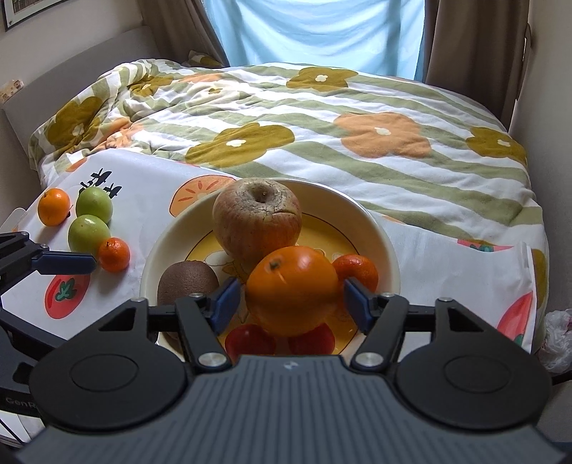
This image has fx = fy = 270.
Question: Suppose the frame were flipped horizontally; would the kiwi then be rightward of the large orange @ (290, 292)?
Answer: yes

Question: To push the kiwi toward the large orange @ (290, 292), should I put my hand on the left or right side of the kiwi, as seen from the camera?
Answer: left

